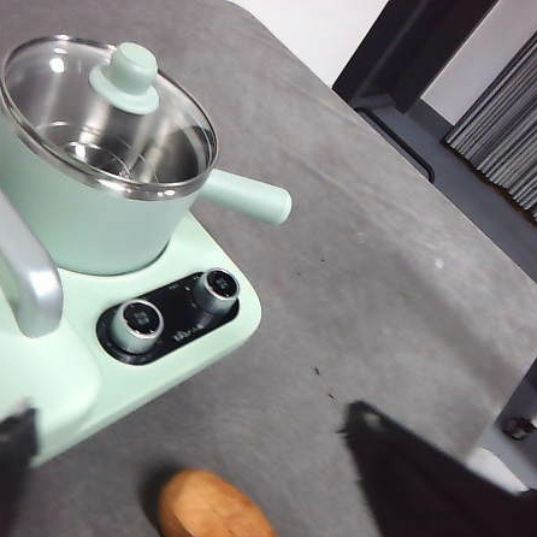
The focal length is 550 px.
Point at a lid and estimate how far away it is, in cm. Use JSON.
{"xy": [92, 105], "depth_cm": 37.3}
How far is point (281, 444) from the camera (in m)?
0.449
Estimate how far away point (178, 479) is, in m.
0.350
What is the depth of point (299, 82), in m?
0.920
